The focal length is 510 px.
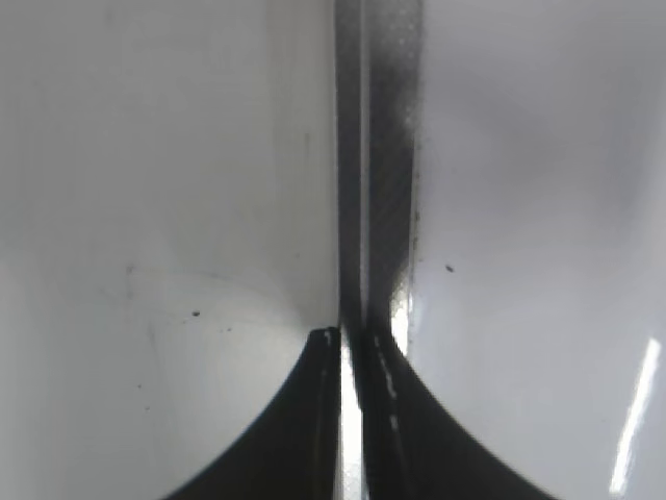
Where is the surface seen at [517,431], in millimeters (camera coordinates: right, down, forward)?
(50, 54, 141)

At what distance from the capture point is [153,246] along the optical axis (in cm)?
12.0

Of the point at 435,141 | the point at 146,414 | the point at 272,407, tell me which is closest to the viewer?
the point at 272,407

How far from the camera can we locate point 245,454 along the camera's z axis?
0.235ft

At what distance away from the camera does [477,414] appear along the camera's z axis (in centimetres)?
13.9

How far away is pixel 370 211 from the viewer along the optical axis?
116 millimetres

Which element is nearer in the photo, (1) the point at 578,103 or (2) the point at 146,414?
(1) the point at 578,103

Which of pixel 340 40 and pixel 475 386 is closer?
pixel 340 40

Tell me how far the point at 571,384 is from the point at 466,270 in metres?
0.04

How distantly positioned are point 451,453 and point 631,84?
0.08m

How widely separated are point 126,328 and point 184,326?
1.4 cm

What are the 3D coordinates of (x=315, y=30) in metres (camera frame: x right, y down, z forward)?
(-0.003, -0.040, 0.101)

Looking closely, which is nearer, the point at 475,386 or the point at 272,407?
the point at 272,407

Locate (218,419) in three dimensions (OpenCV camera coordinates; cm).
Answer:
(-3.2, 5.1, 14.2)

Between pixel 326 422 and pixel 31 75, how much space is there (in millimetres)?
89

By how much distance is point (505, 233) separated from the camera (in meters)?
0.12

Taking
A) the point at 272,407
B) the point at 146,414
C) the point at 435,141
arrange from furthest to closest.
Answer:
the point at 146,414, the point at 435,141, the point at 272,407

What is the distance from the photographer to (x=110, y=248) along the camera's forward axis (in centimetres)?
12.1

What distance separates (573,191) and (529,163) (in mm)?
12

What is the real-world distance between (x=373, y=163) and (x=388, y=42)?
0.081 feet

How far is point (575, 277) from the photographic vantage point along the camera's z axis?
122 millimetres

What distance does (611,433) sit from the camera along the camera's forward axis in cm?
14.1

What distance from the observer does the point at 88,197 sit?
116 millimetres
